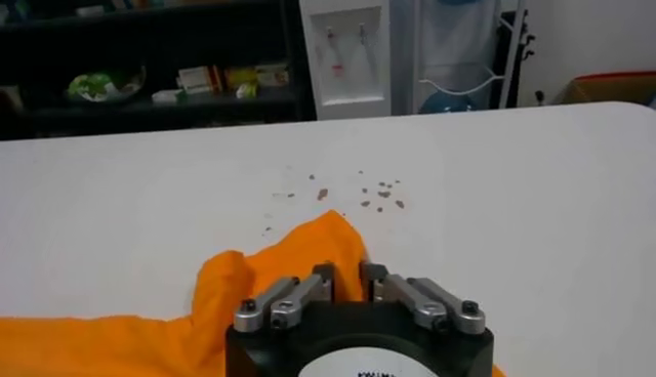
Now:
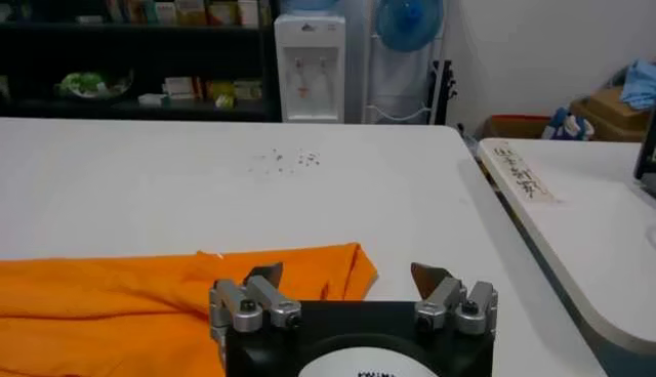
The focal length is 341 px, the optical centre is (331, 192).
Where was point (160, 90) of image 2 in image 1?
[175, 85]
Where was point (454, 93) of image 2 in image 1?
[530, 53]
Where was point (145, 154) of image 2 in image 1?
[90, 199]
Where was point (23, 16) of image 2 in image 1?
[20, 15]
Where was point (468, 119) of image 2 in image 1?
[549, 84]
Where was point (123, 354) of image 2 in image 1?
out of view
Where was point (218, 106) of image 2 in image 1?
[240, 97]
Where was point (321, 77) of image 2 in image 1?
[360, 48]
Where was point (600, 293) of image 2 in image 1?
out of view
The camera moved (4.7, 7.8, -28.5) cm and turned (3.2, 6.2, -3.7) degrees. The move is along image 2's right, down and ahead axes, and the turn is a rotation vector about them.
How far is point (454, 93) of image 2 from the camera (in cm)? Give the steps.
Match in image 1: (530, 53)
Lens distortion: small
With the camera's turn undone = (530, 53) rotated by (-3.2, -6.2, 3.7) degrees = (487, 93)
Shift in x = 487 − 454 = 33 px
Pixels from centre = 487 − 331 = 156 px
Depth = (focal length × move right − pixels from centre × move ahead) / shift = (341 × 4.7 − 156 × (-28.5)) / 33 = (1602.7 − (-4446)) / 33 = 6048.7 / 33 = 183.3 cm
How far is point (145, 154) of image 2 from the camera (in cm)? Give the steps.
Match in image 1: (90, 199)
Lens distortion: small
With the camera's turn undone = (90, 199) rotated by (-3.2, -6.2, 3.7) degrees = (29, 201)
Shift in x = 29 − 145 = -116 px
Pixels from centre = 29 − 331 = -302 px
Depth = (focal length × move right − pixels from centre × move ahead) / shift = (341 × 4.7 − (-302) × (-28.5)) / (-116) = (1602.7 − 8607) / (-116) = -7004.3 / (-116) = 60.4 cm
